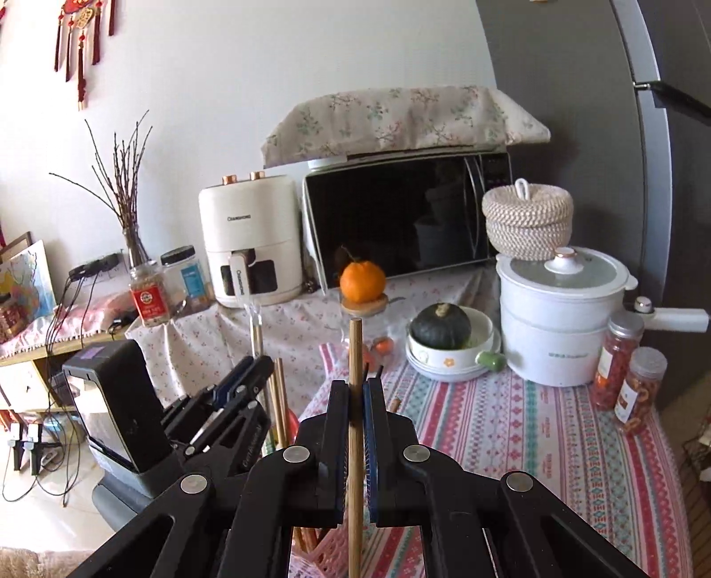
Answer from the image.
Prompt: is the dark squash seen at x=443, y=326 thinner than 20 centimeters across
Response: yes

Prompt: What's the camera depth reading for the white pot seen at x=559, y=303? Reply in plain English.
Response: Roughly 40.1 centimeters from the viewpoint.

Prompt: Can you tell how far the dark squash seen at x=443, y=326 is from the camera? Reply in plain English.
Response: About 53.6 centimeters from the camera.

